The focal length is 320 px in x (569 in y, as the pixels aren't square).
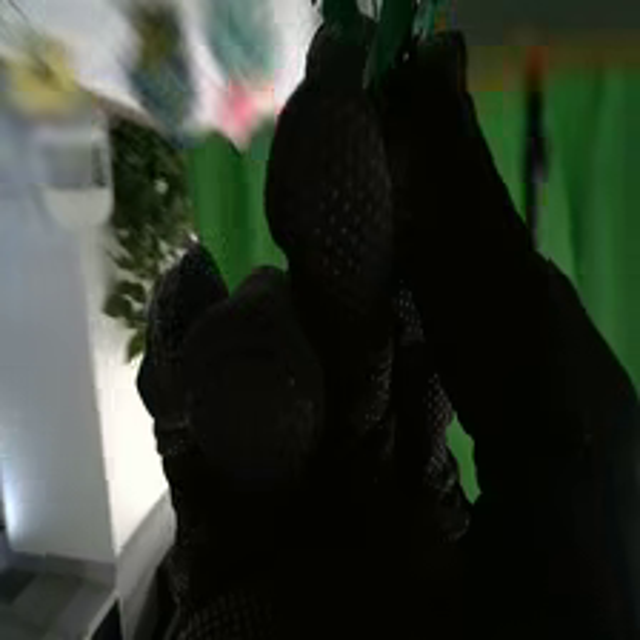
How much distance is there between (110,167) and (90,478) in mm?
1469

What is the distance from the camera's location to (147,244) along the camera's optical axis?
263.9cm

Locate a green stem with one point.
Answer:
(387,44)

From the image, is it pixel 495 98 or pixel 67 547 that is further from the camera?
pixel 67 547

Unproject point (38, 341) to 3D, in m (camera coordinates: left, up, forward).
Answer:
(2.284, -0.107, 2.566)

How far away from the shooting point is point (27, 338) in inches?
101.17

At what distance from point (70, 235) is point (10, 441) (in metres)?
1.182

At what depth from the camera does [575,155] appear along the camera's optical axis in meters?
1.153

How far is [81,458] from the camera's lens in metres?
2.673

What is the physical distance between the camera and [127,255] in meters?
2.648

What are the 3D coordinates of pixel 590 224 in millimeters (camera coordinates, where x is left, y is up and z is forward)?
(-965, 190, 1157)

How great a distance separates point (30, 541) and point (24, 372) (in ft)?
2.849

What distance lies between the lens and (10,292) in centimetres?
253.0

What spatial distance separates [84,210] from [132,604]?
6.478ft

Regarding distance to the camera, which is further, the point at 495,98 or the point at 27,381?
the point at 27,381

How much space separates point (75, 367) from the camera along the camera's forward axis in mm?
2578

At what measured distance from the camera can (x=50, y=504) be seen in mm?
2737
